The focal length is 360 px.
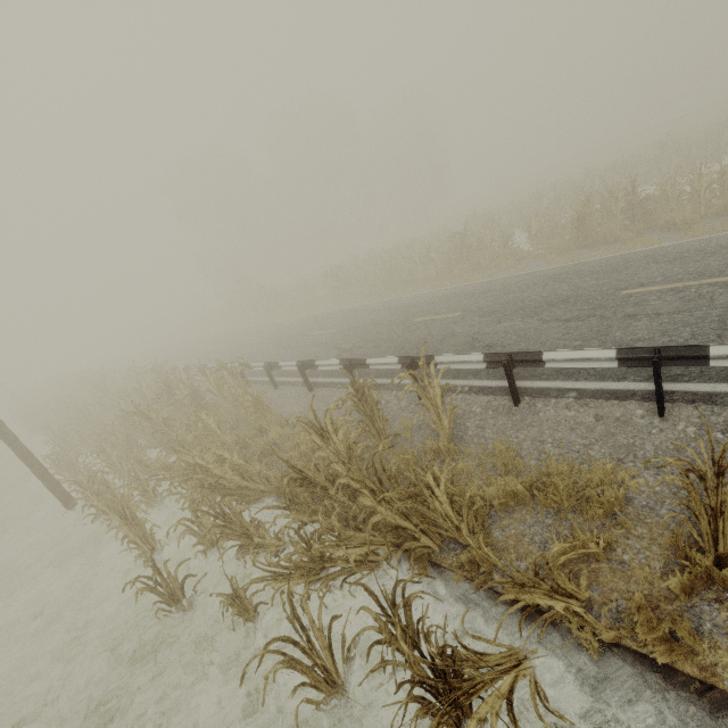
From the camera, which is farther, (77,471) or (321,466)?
(77,471)

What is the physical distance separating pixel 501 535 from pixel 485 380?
3487mm

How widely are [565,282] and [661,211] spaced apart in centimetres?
610

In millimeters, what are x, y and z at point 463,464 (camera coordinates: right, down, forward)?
(1481, 1498, 5418)

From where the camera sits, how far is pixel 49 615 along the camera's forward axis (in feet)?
24.2

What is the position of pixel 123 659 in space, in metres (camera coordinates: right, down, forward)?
(-3.82, 4.68, 5.77)

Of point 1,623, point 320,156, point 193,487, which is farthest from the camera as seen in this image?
point 320,156

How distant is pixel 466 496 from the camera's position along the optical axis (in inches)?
163

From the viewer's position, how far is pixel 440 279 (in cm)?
1736

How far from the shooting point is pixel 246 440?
871cm

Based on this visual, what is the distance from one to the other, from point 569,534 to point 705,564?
1.15 m

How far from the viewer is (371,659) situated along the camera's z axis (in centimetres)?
438

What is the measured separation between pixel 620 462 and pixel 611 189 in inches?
497

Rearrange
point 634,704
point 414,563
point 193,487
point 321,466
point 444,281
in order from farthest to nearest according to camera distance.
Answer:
point 444,281
point 193,487
point 321,466
point 414,563
point 634,704

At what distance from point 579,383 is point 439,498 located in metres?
3.60

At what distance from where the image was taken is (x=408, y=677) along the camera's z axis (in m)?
3.83

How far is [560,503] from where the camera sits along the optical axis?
165 inches

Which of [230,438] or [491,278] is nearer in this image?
[230,438]

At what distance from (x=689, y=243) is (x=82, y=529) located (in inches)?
703

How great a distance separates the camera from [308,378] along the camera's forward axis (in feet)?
37.7

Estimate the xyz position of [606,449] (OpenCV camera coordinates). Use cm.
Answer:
(321, 113, 481)

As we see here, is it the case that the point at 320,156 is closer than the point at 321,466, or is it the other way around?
the point at 321,466
